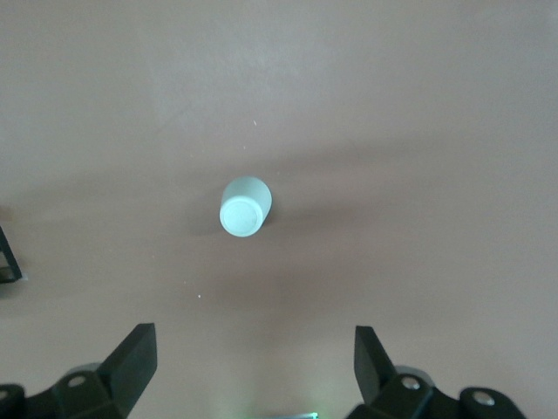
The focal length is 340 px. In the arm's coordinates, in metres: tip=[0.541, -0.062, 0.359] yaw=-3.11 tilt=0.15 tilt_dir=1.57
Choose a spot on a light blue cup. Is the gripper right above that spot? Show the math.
Light blue cup: at (247, 196)
Going straight down, the gripper lands at: (272, 186)
Gap right in the picture ≈ -0.032 m
Gap up in the picture ≈ 0.003 m
Picture right, in the arm's axes = (cos(yaw), sin(yaw)) = (cos(-3.11), sin(-3.11)) = (-1.000, -0.032)
Picture up, in the arm's axes = (-sin(yaw), cos(yaw)) = (0.032, -1.000)
Move = gap right × picture right + gap up × picture up = -0.032 × (-1.000, -0.032) + 0.003 × (0.032, -1.000) = (0.032, -0.002) m
Target = tip + move = (0.541, -0.062) + (0.032, -0.002) = (0.573, -0.064) m
Length of the move = √(0.032² + (-0.002)²) = 0.032 m
Lined up (within 0.02 m)? 0.032 ≥ 0.02, so no
